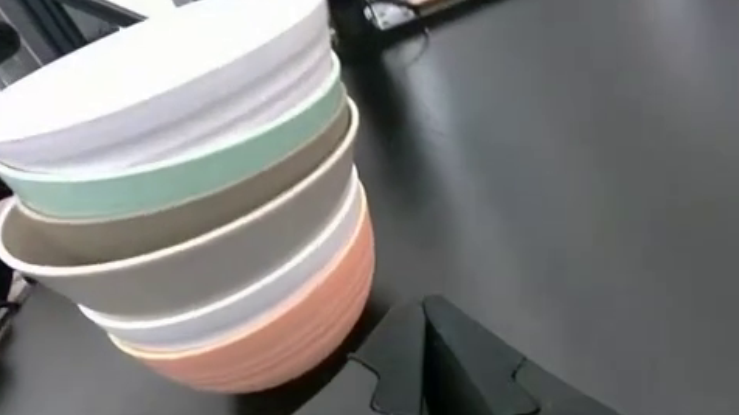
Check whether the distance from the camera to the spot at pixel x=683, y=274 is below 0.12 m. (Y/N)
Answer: N
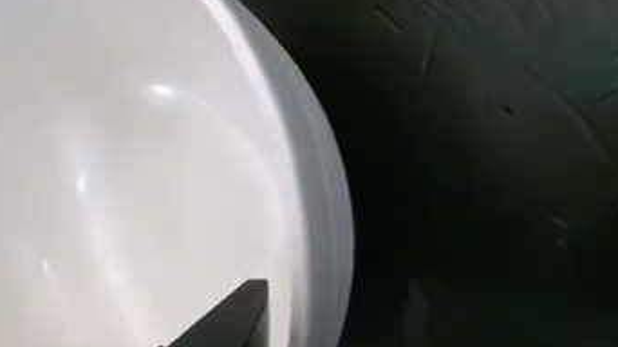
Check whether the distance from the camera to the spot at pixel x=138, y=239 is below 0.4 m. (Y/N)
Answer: Y
